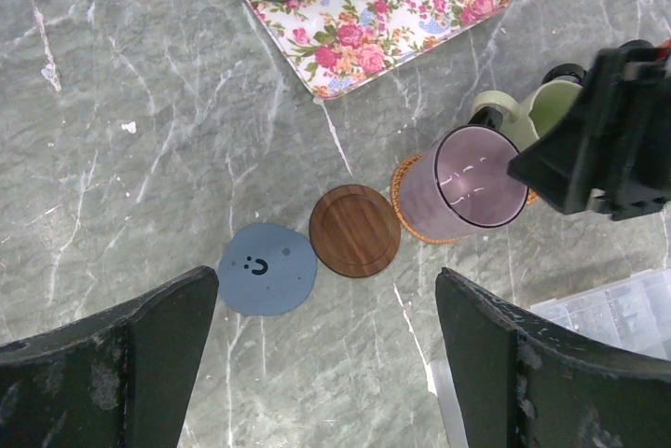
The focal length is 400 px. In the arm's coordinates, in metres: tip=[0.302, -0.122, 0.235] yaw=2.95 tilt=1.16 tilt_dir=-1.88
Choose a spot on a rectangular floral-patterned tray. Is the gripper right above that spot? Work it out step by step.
Rectangular floral-patterned tray: at (345, 39)
Going straight down, the gripper lands at: (269, 307)
Offset right in the picture ≈ 0.062 m
Offset up in the picture ≈ 0.281 m
Picture right, in the arm's axes = (cos(yaw), sin(yaw)) = (cos(2.95), sin(2.95)) = (-0.982, 0.190)
Picture up, in the arm's axes = (-sin(yaw), cos(yaw)) = (-0.190, -0.982)
Move = offset right · picture right + offset up · picture up = 0.062 · (-0.982, 0.190) + 0.281 · (-0.190, -0.982) = (-0.114, -0.264) m
Goal = tip + move = (0.302, -0.122) + (-0.114, -0.264) = (0.188, -0.386) m
Length of the move = √((-0.114)² + (-0.264)²) = 0.288 m
Lined up (within 0.02 m)? 0.288 ≥ 0.02, so no
